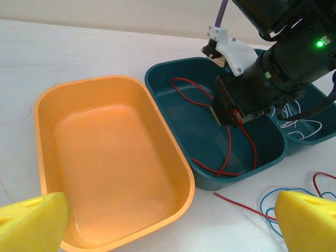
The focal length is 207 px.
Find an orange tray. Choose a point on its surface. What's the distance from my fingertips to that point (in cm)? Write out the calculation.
Where the fingertips would meet: pixel (171, 202), depth ≈ 9.4 cm
Orange tray: pixel (105, 157), depth ≈ 31.4 cm
Forward = object depth - fingertip depth = 31.4 - 9.4 = 22.0 cm
Right of the fingertips ≈ -9.8 cm
Down from the fingertips ≈ 1.4 cm
Total distance = √(forward² + right² + down²) = √(22.0² + (-9.8)² + 1.4²) = 24.1 cm
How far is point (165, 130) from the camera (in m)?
0.288
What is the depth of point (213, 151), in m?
0.350
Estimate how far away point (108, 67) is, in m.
0.450
